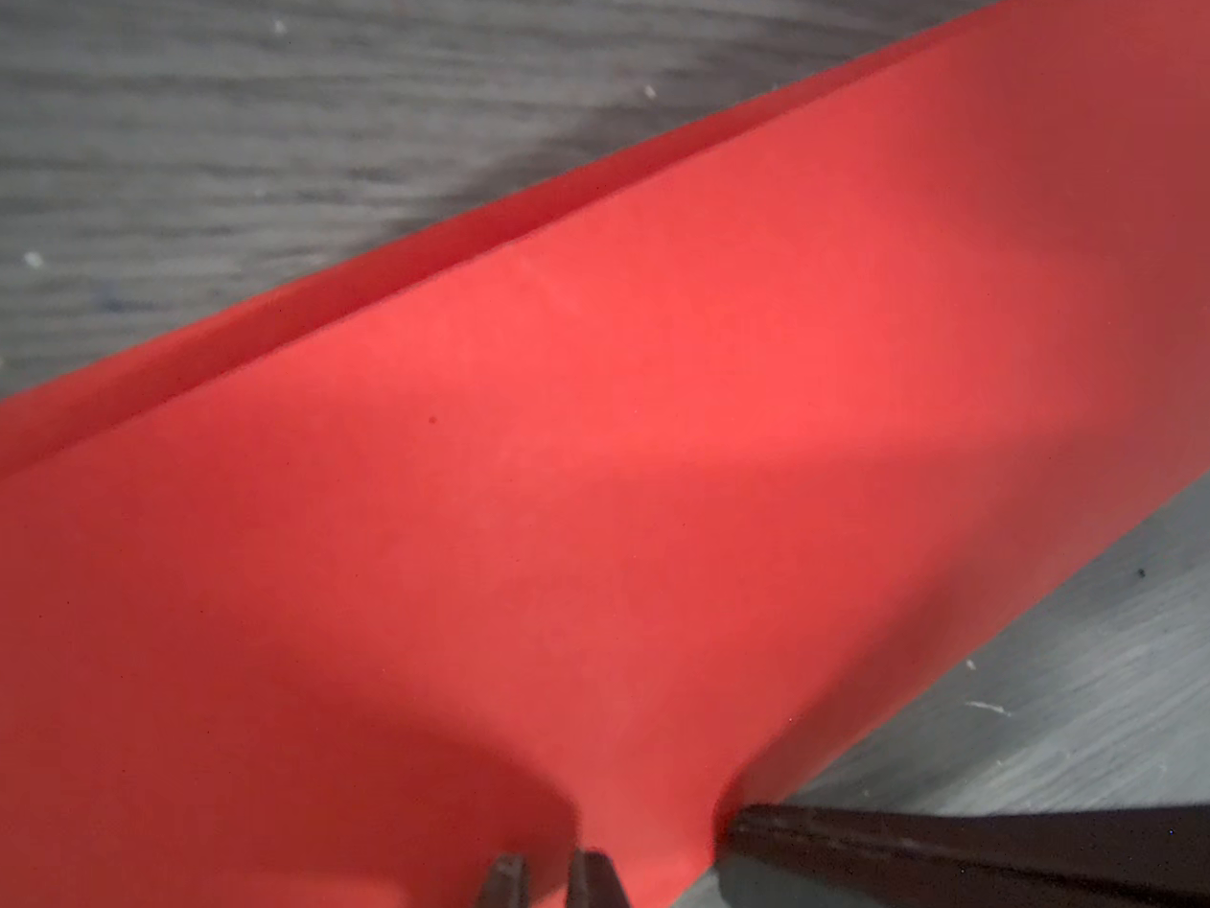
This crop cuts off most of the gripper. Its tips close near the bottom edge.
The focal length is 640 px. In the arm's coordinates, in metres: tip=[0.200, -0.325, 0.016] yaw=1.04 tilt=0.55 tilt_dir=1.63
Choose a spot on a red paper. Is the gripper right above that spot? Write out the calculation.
Red paper: at (89, 725)
Going straight down, the gripper lands at: (534, 893)
Error right in the image ≈ -0.052 m
Error up in the image ≈ 0.037 m
Image right, in the arm's axes = (cos(yaw), sin(yaw)) = (cos(1.04), sin(1.04)) = (0.506, 0.862)
Image up, in the arm's axes = (-sin(yaw), cos(yaw)) = (-0.862, 0.506)
Move = error right · image right + error up · image up = -0.052 · (0.506, 0.862) + 0.037 · (-0.862, 0.506) = (-0.058, -0.026) m
Target = tip + move = (0.200, -0.325) + (-0.058, -0.026) = (0.142, -0.351) m
Distance to move = √((-0.058)² + (-0.026)²) = 0.064 m
Lined up (within 0.02 m)? 0.064 ≥ 0.02, so no
